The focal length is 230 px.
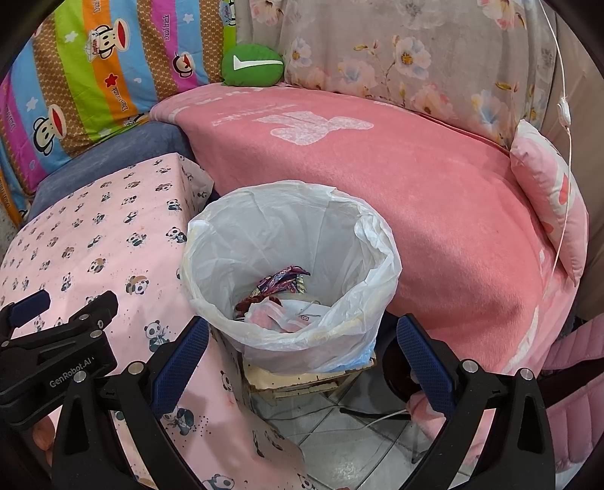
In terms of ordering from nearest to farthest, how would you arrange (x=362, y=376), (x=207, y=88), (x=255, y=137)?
(x=255, y=137) → (x=362, y=376) → (x=207, y=88)

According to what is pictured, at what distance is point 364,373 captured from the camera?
2.797ft

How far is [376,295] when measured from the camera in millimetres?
212

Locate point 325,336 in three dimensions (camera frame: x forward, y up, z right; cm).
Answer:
(18.9, -7.0, 1.8)

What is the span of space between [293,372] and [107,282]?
0.267 meters

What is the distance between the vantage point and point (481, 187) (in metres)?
0.351

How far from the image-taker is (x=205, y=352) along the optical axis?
0.189 metres

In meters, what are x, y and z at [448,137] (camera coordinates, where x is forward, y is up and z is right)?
(0.536, 0.345, 0.430)

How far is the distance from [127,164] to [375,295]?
33.65 inches

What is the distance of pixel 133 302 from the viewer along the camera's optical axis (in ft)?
0.691

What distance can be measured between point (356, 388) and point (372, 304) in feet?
2.588

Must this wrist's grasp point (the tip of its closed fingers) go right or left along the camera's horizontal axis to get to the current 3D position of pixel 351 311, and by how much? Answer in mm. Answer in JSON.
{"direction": "right", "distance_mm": 41}

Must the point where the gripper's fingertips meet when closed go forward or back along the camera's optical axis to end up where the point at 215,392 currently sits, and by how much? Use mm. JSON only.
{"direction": "forward", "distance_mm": 34}

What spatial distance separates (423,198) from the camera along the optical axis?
1.023ft

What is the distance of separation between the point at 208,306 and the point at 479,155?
0.708 m

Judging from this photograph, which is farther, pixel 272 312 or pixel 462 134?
pixel 462 134

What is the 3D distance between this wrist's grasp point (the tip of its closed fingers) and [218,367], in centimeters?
12.0

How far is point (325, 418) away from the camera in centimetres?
71.8

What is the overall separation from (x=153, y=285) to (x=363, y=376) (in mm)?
876

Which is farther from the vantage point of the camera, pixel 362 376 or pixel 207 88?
pixel 207 88

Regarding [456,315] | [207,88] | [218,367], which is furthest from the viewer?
[207,88]

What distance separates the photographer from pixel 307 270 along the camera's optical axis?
0.458 meters

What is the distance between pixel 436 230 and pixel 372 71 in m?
0.852

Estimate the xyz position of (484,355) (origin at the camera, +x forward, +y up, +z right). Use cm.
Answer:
(22.2, -13.7, 24.3)

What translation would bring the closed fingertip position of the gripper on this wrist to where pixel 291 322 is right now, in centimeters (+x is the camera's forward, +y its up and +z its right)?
(23.5, -7.3, -2.1)

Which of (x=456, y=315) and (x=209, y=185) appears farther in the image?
(x=209, y=185)

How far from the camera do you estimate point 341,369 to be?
0.823 ft
